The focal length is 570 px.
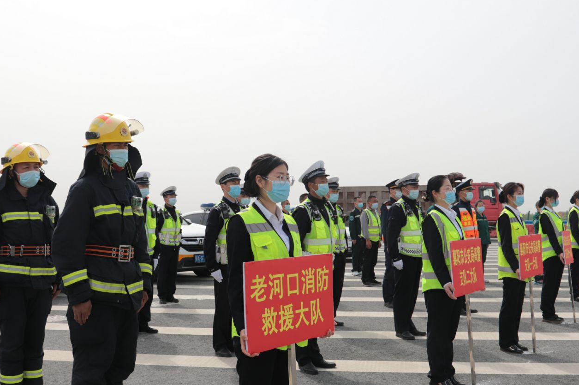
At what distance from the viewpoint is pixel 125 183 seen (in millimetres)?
4253

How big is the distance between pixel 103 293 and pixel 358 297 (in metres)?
8.08

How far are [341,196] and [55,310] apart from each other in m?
18.2

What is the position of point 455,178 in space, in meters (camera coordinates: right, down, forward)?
(2.58, -0.21, 8.86)

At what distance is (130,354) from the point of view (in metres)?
4.18

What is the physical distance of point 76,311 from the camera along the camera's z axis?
3.81 m

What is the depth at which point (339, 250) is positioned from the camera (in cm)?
835

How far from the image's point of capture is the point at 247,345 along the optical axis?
3.12 metres

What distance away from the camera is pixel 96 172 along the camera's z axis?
163 inches

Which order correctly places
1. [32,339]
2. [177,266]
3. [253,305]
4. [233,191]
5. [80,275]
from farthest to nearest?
[177,266], [233,191], [32,339], [80,275], [253,305]

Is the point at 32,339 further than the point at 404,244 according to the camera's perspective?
No

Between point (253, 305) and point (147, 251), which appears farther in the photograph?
point (147, 251)

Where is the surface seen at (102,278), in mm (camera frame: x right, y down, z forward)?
(-1266, 588, 3927)

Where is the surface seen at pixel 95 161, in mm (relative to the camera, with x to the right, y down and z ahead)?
(-1374, -216, 4154)

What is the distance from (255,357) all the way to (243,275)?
1.74ft

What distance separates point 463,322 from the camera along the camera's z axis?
868 centimetres

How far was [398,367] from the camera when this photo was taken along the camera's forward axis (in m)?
6.08

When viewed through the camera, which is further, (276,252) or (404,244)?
(404,244)

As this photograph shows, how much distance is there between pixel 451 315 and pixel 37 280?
12.2 feet

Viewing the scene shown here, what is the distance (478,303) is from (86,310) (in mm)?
8387

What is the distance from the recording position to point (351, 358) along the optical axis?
6.53 metres

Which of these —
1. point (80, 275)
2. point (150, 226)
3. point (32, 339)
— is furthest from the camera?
point (150, 226)

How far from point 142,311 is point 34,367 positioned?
3.16 metres
